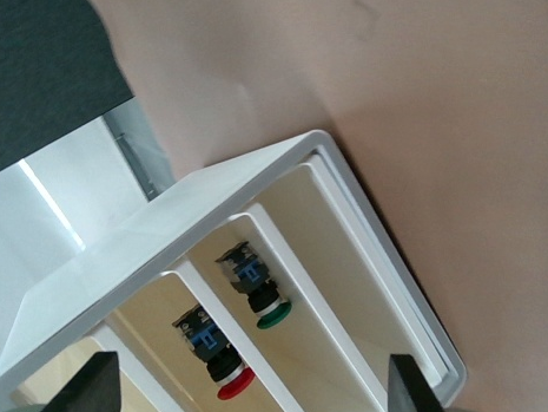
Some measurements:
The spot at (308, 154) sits 36.8 cm from the camera.
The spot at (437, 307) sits 40.8 cm from the camera.
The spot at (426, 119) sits 28.9 cm from the camera.
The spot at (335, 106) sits 35.2 cm from the camera.
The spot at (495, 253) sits 31.1 cm from the camera.
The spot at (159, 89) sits 61.8 cm from the camera.
